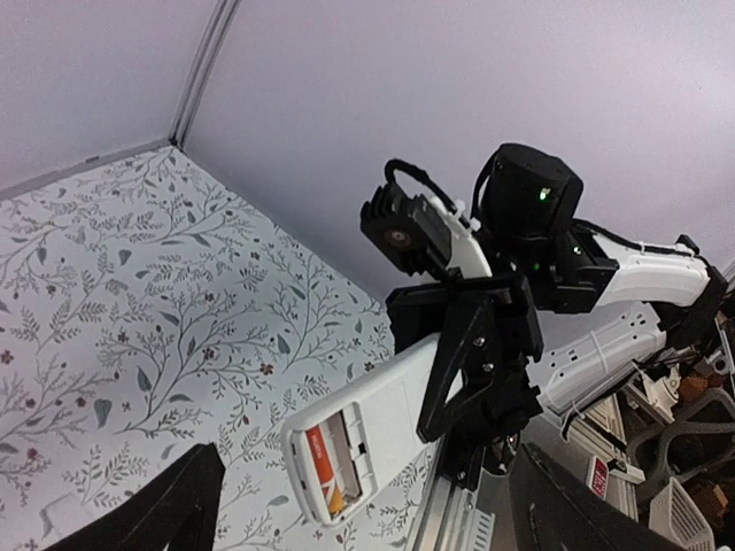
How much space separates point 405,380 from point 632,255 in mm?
263

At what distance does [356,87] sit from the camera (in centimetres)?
60.3

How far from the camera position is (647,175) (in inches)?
19.24

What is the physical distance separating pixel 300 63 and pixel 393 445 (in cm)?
64.2

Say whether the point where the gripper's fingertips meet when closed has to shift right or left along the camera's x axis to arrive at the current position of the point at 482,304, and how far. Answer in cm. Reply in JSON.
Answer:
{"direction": "right", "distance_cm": 6.8}

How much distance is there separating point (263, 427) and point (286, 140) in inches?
19.72

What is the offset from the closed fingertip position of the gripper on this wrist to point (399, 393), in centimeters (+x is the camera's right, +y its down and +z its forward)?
(1.6, 0.6, 8.7)

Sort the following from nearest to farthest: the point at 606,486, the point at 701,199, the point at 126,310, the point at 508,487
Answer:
the point at 508,487 → the point at 126,310 → the point at 701,199 → the point at 606,486

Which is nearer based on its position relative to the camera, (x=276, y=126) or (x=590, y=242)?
(x=590, y=242)

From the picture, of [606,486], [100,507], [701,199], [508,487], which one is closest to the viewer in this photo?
[508,487]

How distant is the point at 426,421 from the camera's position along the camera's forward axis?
0.19 metres

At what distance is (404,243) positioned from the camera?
0.694 feet

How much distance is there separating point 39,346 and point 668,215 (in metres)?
0.88

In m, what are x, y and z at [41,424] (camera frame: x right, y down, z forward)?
(-0.310, 0.149, 0.268)

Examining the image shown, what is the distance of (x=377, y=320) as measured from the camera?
0.65 m

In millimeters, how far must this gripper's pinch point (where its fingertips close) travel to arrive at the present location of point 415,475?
434

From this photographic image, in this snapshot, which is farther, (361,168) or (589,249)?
(361,168)

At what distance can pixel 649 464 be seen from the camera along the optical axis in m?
1.25

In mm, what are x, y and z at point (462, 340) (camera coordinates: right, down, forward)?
(54, 39, 207)

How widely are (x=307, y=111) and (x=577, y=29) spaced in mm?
470

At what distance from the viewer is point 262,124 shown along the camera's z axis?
69.1 centimetres

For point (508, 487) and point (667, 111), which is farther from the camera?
point (667, 111)

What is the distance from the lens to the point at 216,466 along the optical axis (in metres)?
0.08

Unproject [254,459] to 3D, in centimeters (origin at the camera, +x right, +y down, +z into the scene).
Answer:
(-11.8, 20.4, 37.5)

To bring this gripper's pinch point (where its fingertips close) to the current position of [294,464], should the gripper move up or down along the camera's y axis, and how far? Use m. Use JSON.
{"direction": "down", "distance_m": 0.022}

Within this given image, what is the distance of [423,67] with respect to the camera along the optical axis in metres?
0.55

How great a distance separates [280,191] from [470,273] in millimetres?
562
